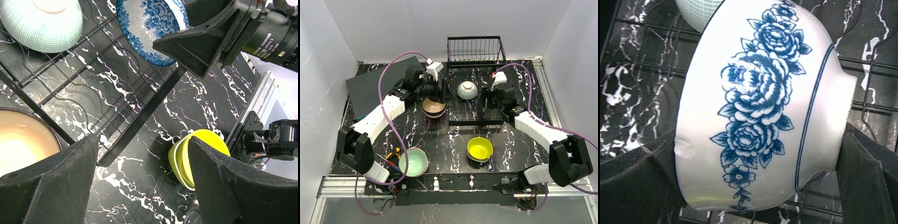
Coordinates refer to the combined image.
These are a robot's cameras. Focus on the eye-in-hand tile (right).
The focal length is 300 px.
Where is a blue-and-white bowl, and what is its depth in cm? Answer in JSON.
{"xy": [757, 95], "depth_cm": 10.6}
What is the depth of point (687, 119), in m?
0.10
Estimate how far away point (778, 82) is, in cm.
10.8
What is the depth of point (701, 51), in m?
0.11
